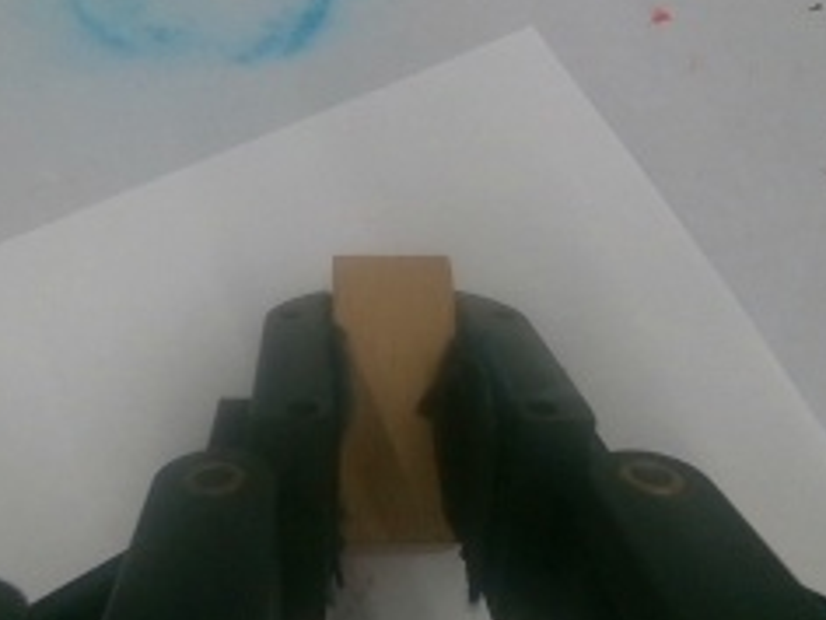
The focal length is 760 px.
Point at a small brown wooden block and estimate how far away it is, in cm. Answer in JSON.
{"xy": [393, 292], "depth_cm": 9.6}
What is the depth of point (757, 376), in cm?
11.8
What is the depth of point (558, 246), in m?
0.124
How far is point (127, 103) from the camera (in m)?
0.128
